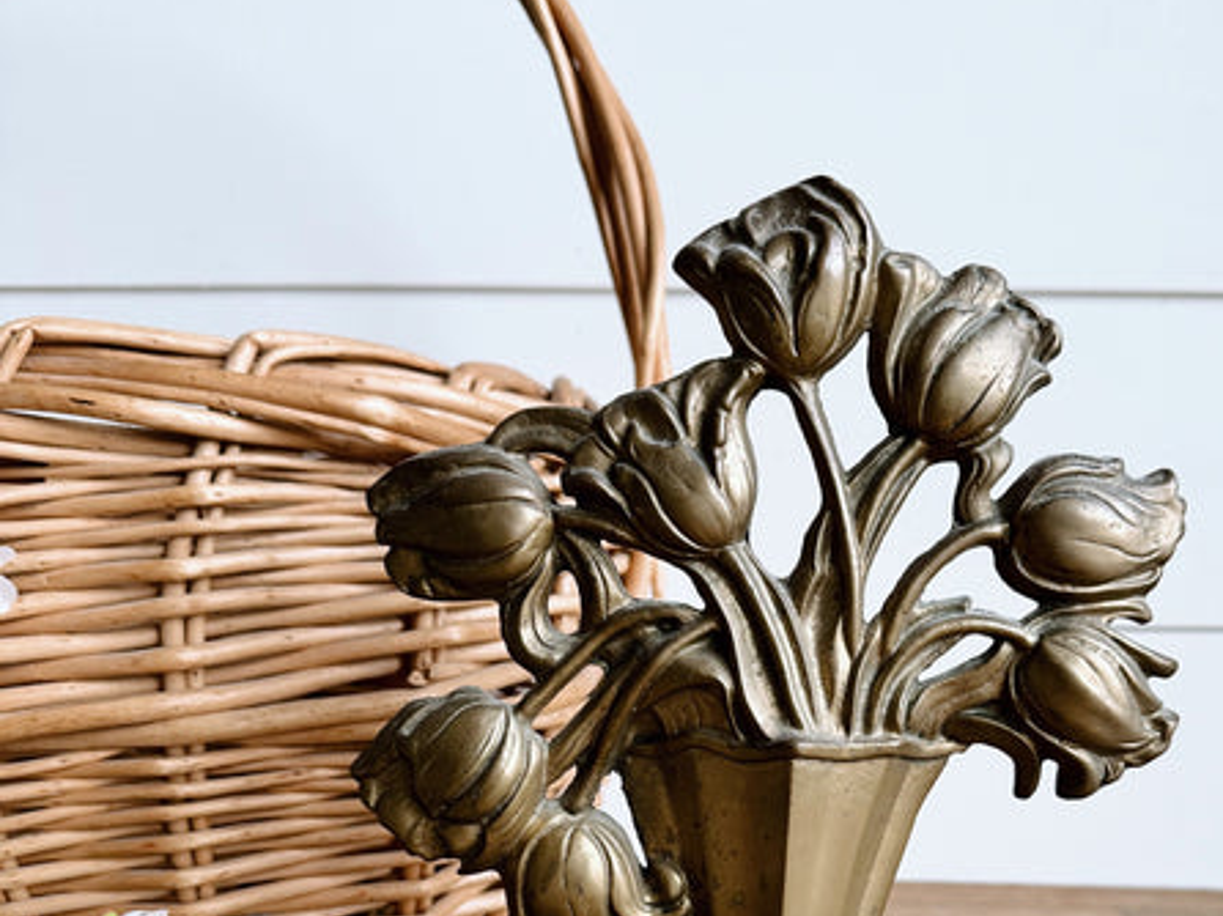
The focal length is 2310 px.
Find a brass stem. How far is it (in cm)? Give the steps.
Pixel: (832, 500)
Opposite edges: (804, 377), (856, 648)
Size in pixels = √((856 − 804)² + (648 − 377)²) = 276 px
Physical size ≈ 6.4 cm
Depth = focal length × physical size / size in pixels = 2310 × 6.4 / 276 = 53.6 cm
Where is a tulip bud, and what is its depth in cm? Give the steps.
Pixel: (791, 275)
Opposite edges: (722, 322), (870, 220)
Size in pixels = √((870 − 722)² + (322 − 220)²) = 180 px
Physical size ≈ 4.0 cm
Depth = focal length × physical size / size in pixels = 2310 × 4.0 / 180 = 51.3 cm
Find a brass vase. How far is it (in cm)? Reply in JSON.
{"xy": [777, 730], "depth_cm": 52.9}
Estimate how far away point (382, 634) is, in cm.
62.9
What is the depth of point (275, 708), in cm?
61.8
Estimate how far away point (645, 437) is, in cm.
52.0
